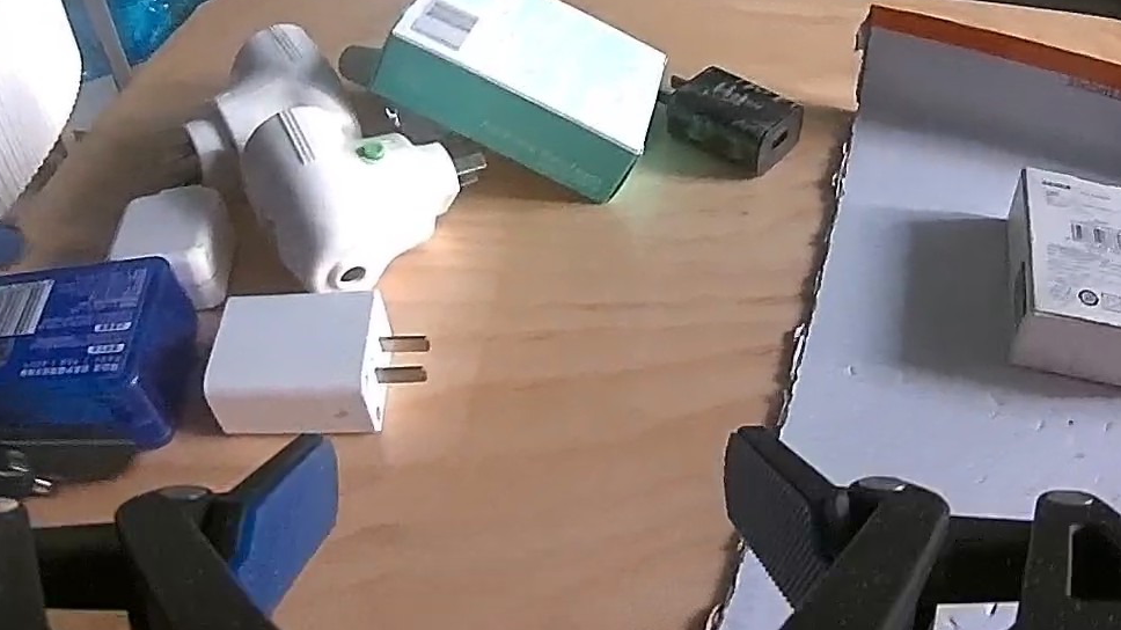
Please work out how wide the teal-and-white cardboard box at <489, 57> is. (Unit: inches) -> 3.7 inches
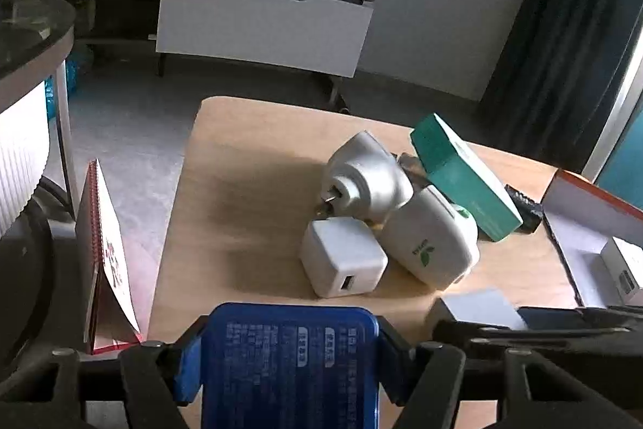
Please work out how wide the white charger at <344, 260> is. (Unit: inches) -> 1.9 inches
